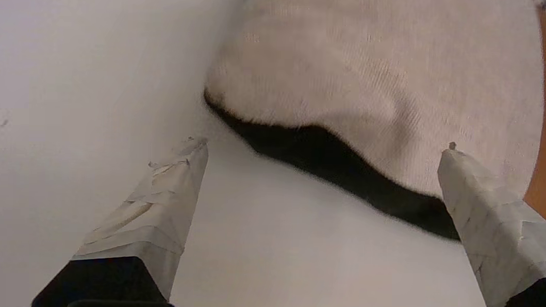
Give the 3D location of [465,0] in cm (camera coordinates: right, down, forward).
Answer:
(13.8, -11.0, 23.6)

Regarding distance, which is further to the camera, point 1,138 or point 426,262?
point 426,262

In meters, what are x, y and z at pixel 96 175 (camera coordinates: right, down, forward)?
(-0.105, 0.013, 0.207)

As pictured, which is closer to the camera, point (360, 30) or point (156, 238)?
point (156, 238)

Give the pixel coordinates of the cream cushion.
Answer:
(375, 69)

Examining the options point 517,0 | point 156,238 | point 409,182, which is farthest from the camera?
point 517,0

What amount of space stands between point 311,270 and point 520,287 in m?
0.160

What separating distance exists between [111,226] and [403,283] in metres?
0.239

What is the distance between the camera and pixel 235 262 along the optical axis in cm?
21.5

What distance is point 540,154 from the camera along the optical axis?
0.241 m

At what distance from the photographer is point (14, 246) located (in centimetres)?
17.6

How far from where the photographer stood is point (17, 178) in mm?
191

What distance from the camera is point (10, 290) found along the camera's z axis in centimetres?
16.8

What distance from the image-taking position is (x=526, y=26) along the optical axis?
262 mm

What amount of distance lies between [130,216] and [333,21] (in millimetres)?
157

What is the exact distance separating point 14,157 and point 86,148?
35 millimetres

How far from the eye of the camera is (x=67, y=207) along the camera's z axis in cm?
19.3

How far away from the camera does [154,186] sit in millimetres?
111
